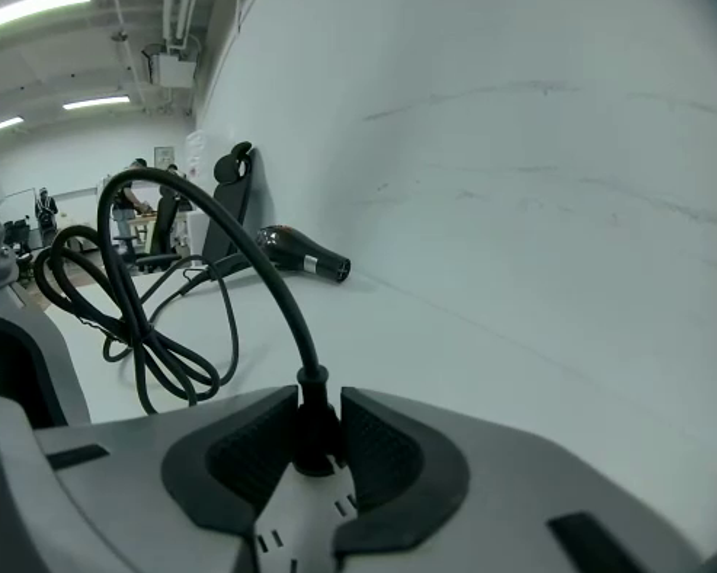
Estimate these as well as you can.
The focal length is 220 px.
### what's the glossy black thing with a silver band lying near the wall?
It's a hair dryer.

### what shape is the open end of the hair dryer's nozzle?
Round

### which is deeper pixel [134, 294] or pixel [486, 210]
pixel [486, 210]

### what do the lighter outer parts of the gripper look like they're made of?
They look like grey plastic.

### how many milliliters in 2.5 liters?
2.5 liters is 2500 milliliters.

